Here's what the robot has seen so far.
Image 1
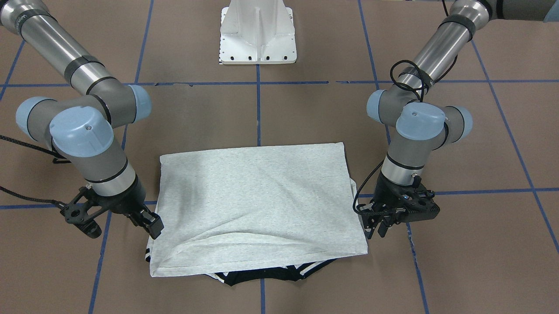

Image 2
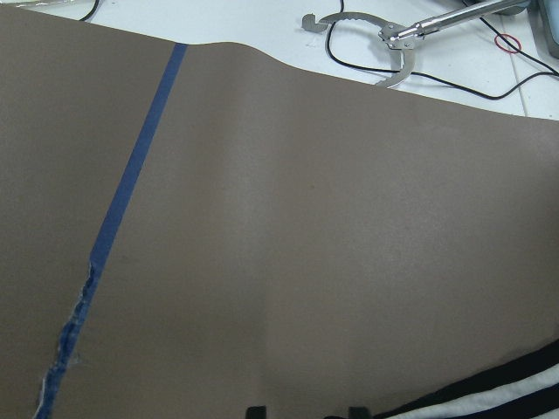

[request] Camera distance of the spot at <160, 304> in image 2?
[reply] 22.9 centimetres
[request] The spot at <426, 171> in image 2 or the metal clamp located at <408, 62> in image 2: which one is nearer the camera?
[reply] the spot at <426, 171> in image 2
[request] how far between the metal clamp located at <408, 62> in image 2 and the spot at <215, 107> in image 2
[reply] 30.8 centimetres
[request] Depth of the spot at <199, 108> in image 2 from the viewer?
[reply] 30.5 centimetres
